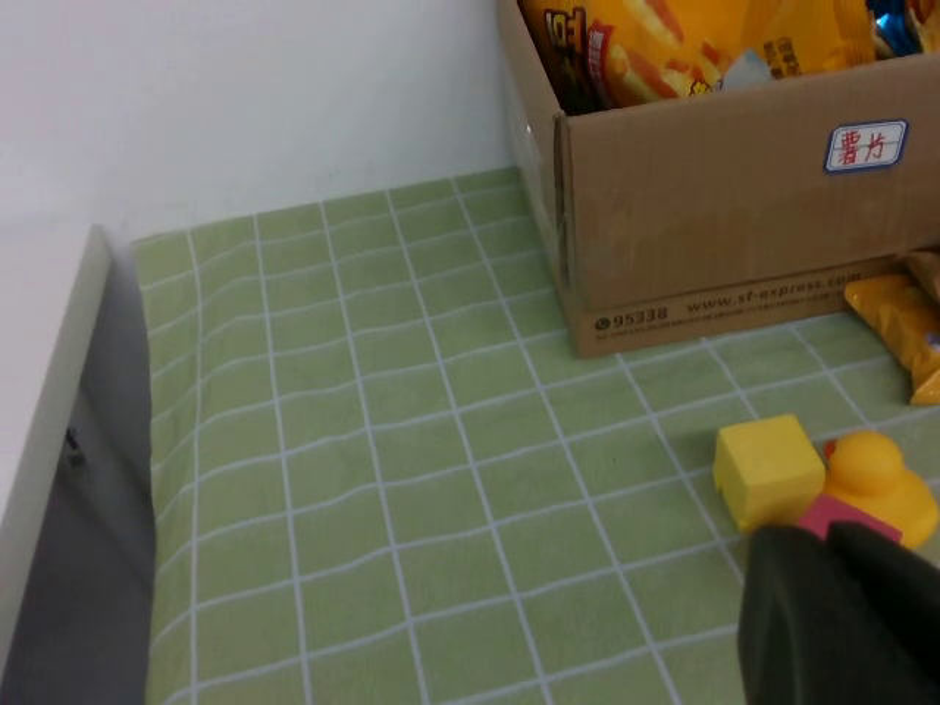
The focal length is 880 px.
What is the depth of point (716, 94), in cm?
40.5
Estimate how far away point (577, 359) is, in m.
0.532
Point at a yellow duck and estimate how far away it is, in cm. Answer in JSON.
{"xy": [870, 476], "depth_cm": 39.3}
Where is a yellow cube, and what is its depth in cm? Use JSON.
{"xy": [768, 466], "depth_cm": 40.6}
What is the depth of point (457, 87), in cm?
65.4
